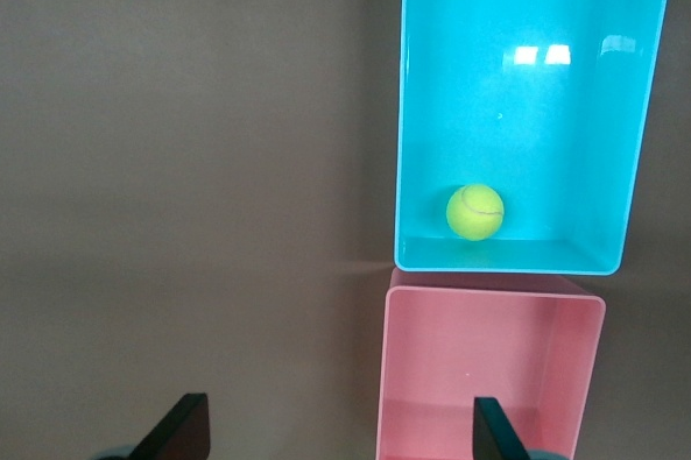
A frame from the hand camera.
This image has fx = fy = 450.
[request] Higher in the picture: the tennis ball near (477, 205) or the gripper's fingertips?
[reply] The tennis ball near (477, 205) is higher in the picture.
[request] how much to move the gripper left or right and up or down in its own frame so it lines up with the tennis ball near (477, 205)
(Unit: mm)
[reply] The sideways and vertical offset from the gripper's axis to the tennis ball near (477, 205) is 127mm right and 62mm up.
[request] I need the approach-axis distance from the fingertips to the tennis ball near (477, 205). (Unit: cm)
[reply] The tennis ball near (477, 205) lies ahead of the gripper tips, along the gripper axis, by 34.1cm.
